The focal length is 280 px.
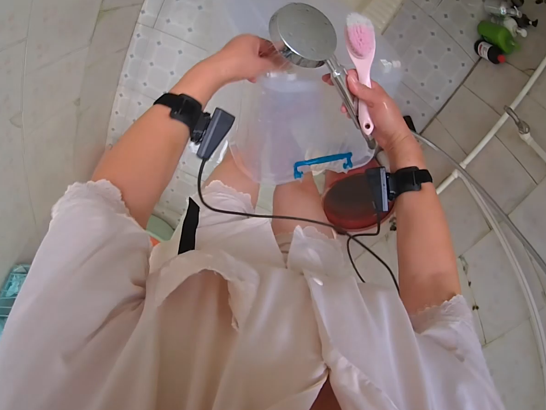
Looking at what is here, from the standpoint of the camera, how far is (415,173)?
1.244 feet

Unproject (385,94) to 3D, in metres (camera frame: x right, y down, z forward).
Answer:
(0.180, -0.170, 0.398)

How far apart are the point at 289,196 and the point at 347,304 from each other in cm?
46.5

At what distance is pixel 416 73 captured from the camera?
37.47 inches

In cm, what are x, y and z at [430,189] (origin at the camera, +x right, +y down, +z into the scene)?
(23.4, -1.9, 37.1)

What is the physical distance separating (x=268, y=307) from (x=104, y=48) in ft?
3.30

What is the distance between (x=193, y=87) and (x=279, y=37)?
0.449ft

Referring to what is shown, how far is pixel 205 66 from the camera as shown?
13.31 inches

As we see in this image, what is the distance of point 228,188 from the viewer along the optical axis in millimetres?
591

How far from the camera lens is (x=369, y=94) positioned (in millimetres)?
388

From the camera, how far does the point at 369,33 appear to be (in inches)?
14.40

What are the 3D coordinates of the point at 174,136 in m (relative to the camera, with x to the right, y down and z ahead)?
(-0.114, -0.078, 0.306)

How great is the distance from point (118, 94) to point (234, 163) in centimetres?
82.5

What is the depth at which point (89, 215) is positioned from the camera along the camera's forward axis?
19.7cm

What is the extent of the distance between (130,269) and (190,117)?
0.673 ft

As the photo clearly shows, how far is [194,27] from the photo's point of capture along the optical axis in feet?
2.89

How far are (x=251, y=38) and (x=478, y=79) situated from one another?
1033 mm

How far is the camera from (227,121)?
1.158 feet
